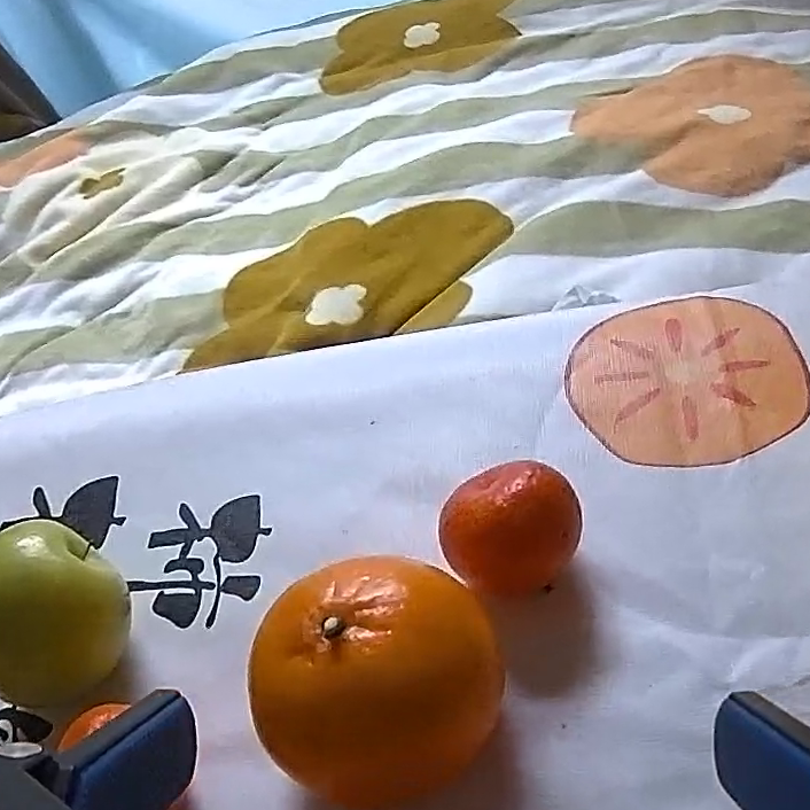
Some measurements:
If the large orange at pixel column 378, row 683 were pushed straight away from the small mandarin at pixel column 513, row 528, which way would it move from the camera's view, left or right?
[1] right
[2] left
[2] left
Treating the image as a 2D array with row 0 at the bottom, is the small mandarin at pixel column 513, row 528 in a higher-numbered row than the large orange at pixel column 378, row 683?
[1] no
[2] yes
[2] yes
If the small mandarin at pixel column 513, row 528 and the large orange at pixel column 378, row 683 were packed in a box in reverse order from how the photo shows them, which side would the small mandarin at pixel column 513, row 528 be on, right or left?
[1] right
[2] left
[2] left
